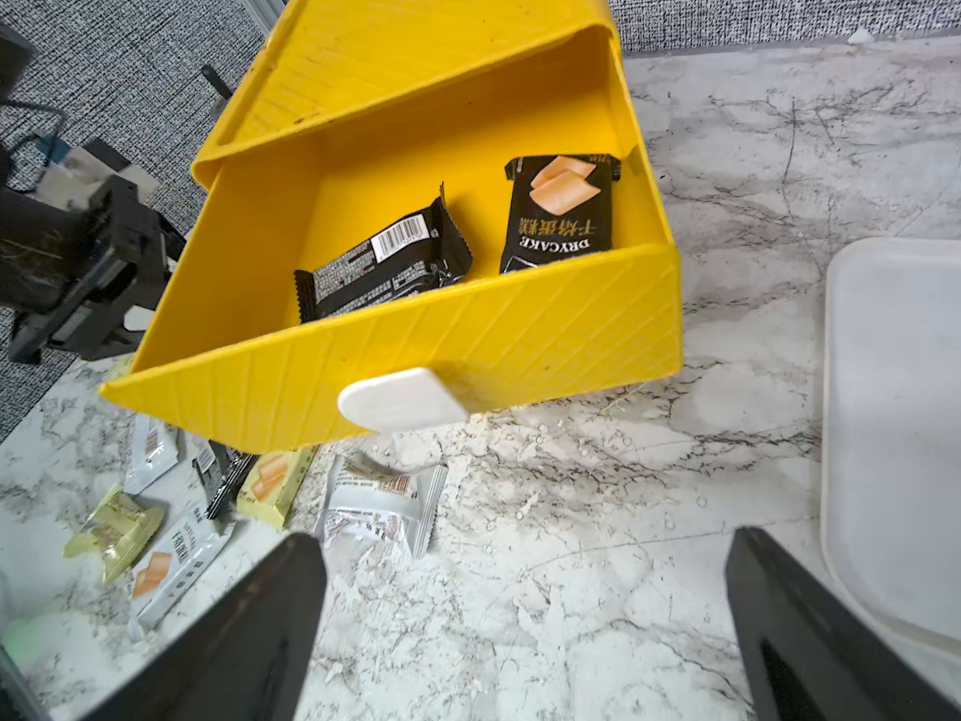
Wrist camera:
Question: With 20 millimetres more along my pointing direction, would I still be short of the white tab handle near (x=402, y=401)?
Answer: Yes

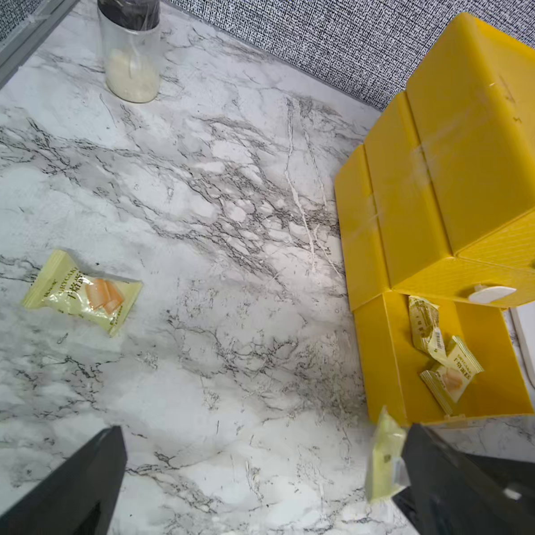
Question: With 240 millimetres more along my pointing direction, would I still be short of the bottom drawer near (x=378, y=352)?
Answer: No

